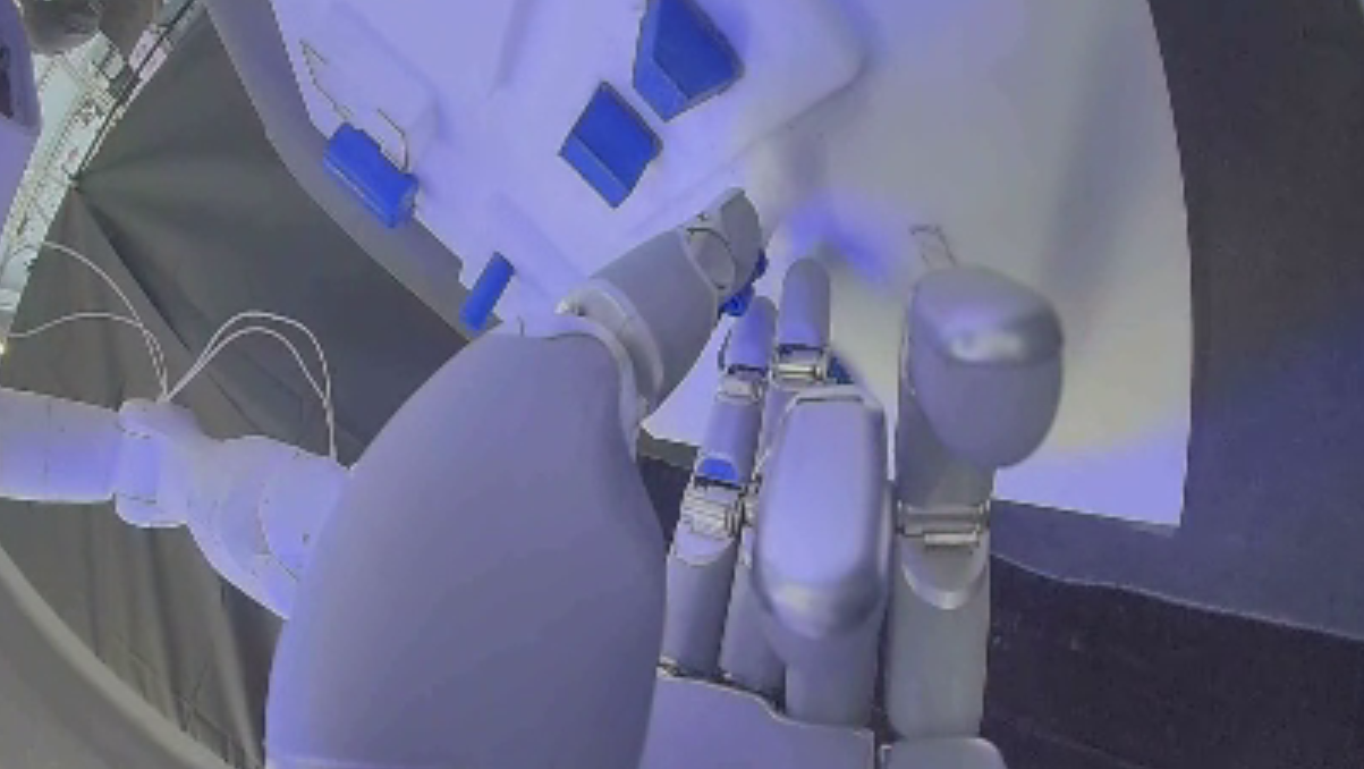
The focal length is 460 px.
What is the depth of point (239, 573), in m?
0.284
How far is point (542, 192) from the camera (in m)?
0.194
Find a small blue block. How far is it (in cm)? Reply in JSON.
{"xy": [682, 56], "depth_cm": 8.4}
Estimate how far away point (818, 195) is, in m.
0.115
